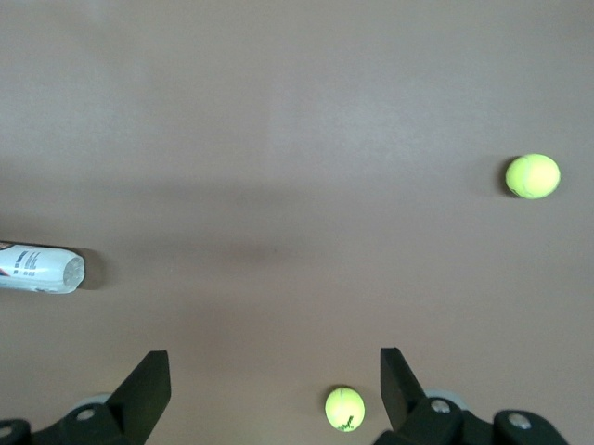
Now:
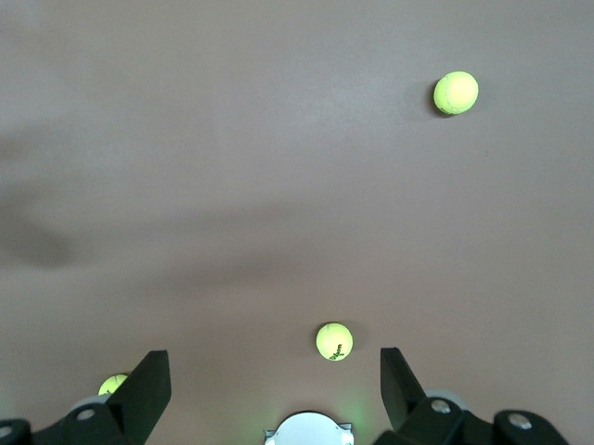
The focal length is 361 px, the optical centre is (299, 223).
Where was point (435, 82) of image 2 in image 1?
[511, 159]
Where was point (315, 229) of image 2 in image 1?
[347, 286]
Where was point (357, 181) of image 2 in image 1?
[404, 245]
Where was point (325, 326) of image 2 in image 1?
[337, 390]
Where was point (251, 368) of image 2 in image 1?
[248, 415]
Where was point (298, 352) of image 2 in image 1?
[302, 409]
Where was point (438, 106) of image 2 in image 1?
[509, 185]
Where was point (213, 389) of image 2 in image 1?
[204, 429]
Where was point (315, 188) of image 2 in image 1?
[356, 244]
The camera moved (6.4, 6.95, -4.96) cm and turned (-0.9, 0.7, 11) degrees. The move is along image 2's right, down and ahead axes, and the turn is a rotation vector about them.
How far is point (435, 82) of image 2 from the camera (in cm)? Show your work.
In image 1: (511, 159)
Lens distortion: small
Corrected for the turn = (511, 159) rotated by (0.9, -0.7, -11) degrees = (489, 115)
Parallax in x = 489 - 435 = 54 px
Pixels from centre = 489 - 299 = 190 px
Depth = (focal length * move right - pixels from centre * move ahead) / parallax = (361 * 6.4 - 190 * (-4.96)) / 54 = (2310.4 - (-942.4)) / 54 = 3252.8 / 54 = 60.2 cm
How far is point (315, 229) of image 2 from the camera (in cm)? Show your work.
In image 1: (347, 286)
Lens distortion: small
Corrected for the turn = (347, 286) rotated by (0.9, -0.7, -11) degrees = (353, 270)
Parallax in y = 270 - 229 = 41 px
Pixels from centre = 270 - 223 = 47 px
Depth = (focal length * move down - pixels from centre * move ahead) / parallax = (361 * 6.95 - 47 * (-4.96)) / 41 = (2508.95 - (-233.12)) / 41 = 2742.07 / 41 = 66.9 cm
